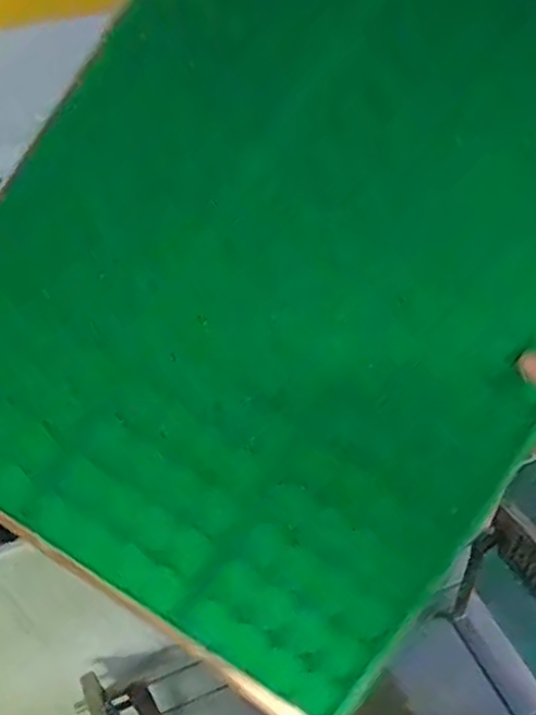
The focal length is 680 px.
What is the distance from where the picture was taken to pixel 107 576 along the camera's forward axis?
1.529ft

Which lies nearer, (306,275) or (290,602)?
(290,602)

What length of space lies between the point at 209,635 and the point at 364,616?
0.11 metres

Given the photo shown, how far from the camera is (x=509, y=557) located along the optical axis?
34.18 inches

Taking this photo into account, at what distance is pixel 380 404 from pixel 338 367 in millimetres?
40

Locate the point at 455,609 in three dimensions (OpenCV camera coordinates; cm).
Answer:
(30.4, 40.5, 101.3)

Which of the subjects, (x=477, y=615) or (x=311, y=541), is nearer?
(x=311, y=541)

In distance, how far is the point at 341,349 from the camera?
49.1 centimetres

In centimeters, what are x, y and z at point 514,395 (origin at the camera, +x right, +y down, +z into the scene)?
(17.4, 2.9, 47.4)

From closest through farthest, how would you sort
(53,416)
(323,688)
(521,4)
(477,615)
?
1. (323,688)
2. (53,416)
3. (521,4)
4. (477,615)

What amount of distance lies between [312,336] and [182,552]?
7.01 inches

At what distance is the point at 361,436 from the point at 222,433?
9.8 cm

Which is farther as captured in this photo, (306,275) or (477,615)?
(477,615)

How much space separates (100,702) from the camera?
2.318 feet

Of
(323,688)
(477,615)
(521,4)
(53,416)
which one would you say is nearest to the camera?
(323,688)

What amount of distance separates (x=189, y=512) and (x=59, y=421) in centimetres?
11.3

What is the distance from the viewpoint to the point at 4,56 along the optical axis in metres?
0.94

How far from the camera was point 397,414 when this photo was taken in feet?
1.58

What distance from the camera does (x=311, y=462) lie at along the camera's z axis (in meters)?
0.47

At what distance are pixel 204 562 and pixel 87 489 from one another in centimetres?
9.9

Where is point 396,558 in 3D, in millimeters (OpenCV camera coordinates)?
(91, 142, 453)

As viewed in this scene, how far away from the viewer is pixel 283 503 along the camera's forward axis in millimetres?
463

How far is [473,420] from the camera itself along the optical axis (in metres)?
0.47
